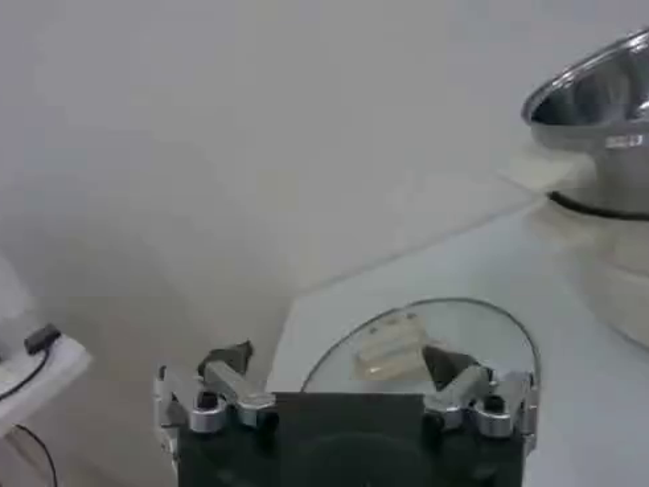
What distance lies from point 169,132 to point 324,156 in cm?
26.5

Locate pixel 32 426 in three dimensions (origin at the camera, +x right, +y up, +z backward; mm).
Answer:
(-761, -477, -1113)

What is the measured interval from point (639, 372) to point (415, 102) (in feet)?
1.487

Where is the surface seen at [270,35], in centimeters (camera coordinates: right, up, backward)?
(-8.1, 31.0, -64.7)

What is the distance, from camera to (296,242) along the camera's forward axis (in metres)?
0.791

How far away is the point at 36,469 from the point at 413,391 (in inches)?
46.31

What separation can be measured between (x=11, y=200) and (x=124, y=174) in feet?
0.830

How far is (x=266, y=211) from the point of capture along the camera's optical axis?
0.771 m

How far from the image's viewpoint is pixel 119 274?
0.868 m

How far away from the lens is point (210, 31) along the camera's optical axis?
2.145 feet

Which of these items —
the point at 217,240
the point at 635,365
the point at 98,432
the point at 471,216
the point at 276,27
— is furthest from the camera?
the point at 98,432

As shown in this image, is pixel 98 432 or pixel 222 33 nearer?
pixel 222 33

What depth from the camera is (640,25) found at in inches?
23.18

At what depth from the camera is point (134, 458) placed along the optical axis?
1.116 meters

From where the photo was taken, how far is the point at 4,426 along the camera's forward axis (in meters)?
0.396

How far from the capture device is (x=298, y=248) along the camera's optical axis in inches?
31.30

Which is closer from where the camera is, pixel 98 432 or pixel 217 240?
pixel 217 240

